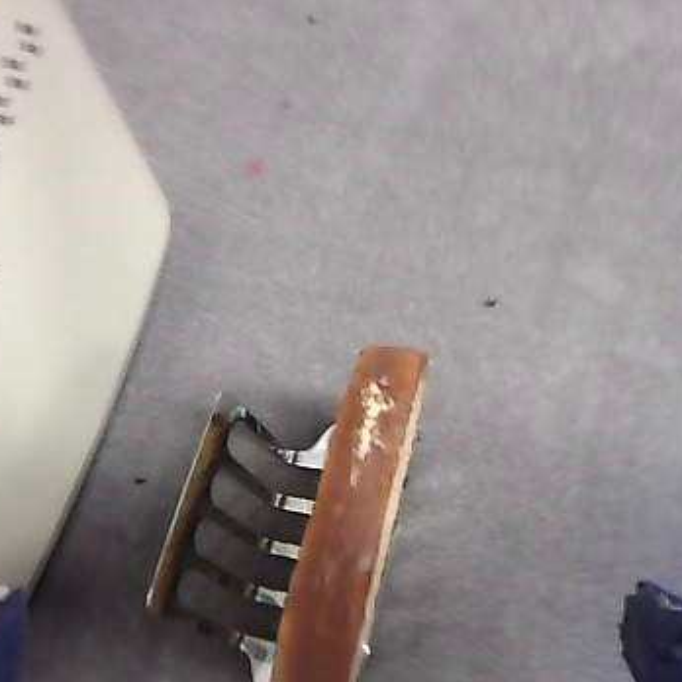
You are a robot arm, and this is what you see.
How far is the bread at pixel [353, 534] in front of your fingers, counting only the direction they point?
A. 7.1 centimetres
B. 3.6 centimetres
A
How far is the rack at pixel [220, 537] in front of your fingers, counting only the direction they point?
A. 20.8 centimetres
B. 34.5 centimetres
A
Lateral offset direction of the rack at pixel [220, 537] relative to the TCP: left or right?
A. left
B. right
A
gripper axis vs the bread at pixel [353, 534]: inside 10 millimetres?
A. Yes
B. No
B
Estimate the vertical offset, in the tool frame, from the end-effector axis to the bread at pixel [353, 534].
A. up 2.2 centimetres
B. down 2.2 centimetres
B
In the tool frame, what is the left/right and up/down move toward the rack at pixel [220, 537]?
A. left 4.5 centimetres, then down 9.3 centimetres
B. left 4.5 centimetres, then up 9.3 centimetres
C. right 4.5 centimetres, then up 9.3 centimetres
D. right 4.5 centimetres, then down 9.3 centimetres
A
